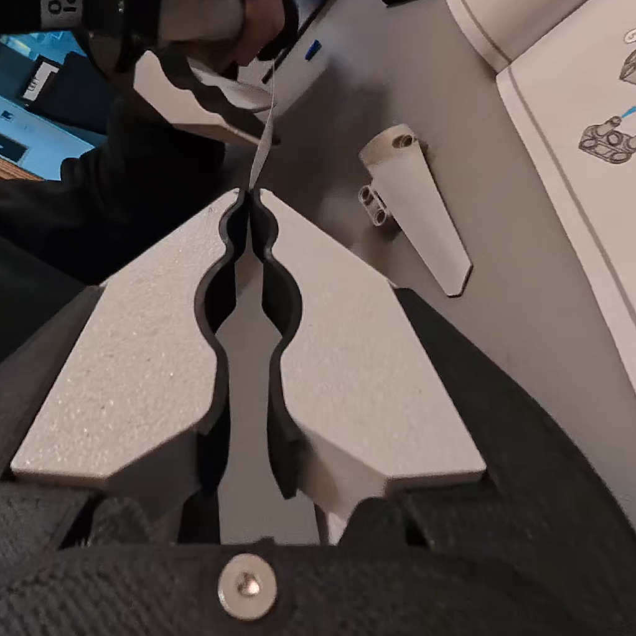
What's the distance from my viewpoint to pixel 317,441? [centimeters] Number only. 7.2
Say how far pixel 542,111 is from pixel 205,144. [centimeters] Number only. 28.3
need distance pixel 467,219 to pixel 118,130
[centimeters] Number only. 29.6
